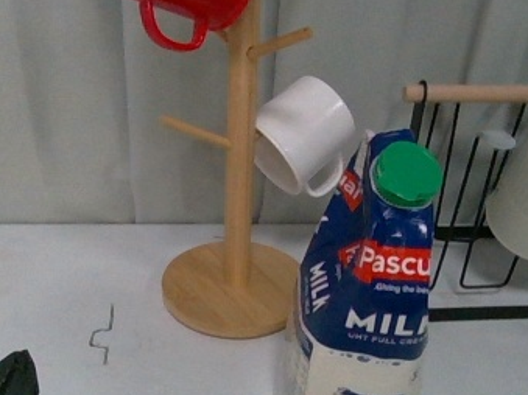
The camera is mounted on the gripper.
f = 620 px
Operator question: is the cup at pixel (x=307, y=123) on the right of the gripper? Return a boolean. true
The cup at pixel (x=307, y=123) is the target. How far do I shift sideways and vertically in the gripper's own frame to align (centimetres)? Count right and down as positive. [5.5, 9.6]
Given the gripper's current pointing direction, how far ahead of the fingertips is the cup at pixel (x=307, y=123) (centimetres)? 36.2
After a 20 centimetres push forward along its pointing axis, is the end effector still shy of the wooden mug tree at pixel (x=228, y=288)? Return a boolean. true
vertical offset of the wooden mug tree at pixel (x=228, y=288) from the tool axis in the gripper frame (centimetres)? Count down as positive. 23.5
